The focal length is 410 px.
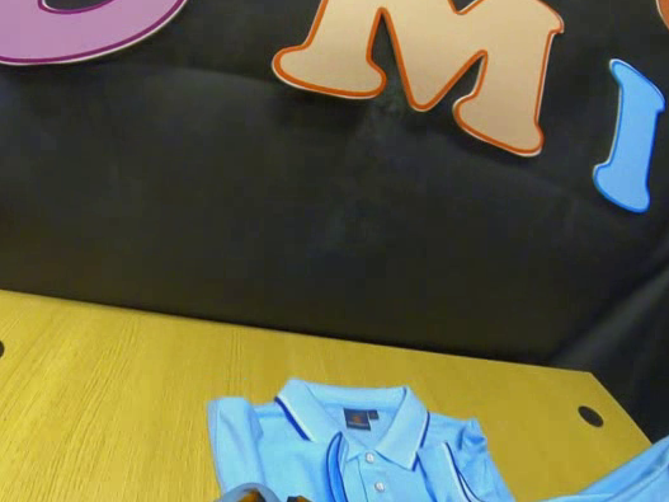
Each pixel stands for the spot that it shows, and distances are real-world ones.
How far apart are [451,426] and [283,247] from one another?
281 millimetres

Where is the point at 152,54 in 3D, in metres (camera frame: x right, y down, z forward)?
(-0.157, -0.224, 0.317)

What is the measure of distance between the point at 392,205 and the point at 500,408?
30.6cm

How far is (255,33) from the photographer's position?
335 mm

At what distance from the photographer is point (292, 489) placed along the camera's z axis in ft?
0.814

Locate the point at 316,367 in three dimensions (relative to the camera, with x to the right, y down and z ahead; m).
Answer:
(-0.018, 0.146, 0.431)

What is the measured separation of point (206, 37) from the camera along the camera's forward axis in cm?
32.4

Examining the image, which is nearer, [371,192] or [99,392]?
[99,392]

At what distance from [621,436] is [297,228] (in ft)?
1.899

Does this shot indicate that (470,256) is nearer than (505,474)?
No

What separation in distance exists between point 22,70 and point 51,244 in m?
0.227

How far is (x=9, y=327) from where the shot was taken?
332mm

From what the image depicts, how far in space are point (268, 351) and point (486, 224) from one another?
31.0 centimetres

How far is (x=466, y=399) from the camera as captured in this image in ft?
1.449

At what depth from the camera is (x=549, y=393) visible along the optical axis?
510 mm

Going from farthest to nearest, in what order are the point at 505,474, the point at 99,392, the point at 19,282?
the point at 19,282, the point at 505,474, the point at 99,392

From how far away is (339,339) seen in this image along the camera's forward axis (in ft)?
1.636

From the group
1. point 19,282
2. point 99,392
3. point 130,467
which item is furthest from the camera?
point 19,282

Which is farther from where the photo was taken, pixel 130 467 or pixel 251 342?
pixel 251 342

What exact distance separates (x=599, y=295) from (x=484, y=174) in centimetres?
33.4

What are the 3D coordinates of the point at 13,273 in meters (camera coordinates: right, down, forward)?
(-0.370, 0.008, 0.367)

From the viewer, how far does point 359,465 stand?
11.46 inches

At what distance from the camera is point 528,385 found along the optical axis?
1.692ft
